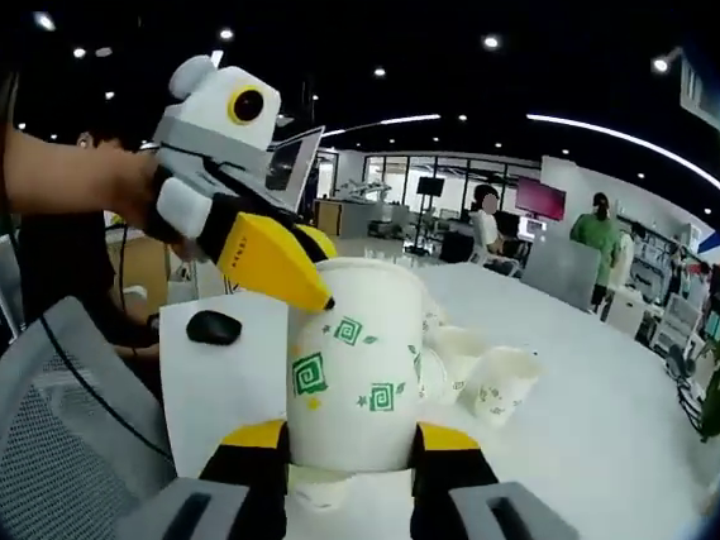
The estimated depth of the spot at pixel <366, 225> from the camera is 5.237 meters.
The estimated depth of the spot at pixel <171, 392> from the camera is 0.244 meters.
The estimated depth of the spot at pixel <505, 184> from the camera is 4.771 meters.
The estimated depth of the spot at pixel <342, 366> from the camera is 0.091 meters.
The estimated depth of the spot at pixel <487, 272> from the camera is 1.078 meters.
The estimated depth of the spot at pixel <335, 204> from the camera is 4.890 meters.
